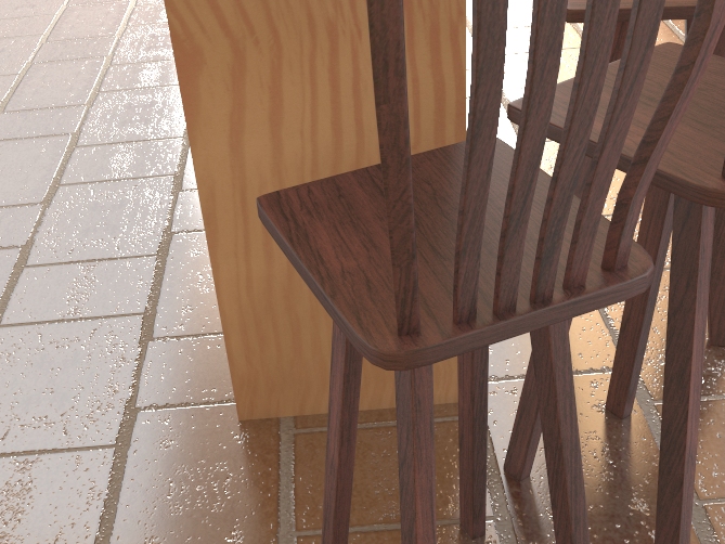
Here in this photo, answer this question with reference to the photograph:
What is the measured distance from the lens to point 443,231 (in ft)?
4.13

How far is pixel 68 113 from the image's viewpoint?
12.5 ft

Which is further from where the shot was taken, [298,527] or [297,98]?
[298,527]

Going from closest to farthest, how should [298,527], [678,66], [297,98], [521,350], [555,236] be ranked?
1. [678,66]
2. [555,236]
3. [297,98]
4. [298,527]
5. [521,350]

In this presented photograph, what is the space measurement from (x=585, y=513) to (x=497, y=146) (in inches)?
21.7

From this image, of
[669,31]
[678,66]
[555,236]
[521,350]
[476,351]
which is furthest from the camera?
[669,31]

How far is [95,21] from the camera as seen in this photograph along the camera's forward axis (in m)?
4.77

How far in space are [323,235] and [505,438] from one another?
40.9 inches

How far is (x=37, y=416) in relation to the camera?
7.53ft

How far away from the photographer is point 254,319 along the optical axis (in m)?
2.08

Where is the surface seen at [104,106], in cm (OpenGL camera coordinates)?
(-105, 67, -385)

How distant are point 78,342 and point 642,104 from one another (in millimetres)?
1622

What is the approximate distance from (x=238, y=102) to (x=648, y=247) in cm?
82

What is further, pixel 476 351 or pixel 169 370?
pixel 169 370

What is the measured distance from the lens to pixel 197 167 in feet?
6.15

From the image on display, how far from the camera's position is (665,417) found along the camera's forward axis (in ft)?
5.33

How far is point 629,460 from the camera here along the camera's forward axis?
207cm

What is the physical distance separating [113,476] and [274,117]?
890 mm

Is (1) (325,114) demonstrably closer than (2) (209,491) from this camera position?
Yes

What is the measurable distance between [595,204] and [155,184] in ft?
7.90

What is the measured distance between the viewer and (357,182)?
1.39 m

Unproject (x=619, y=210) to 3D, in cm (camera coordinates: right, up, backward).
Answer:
(29, 7, -111)

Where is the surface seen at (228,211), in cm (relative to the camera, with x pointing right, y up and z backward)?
(-27, 12, -193)
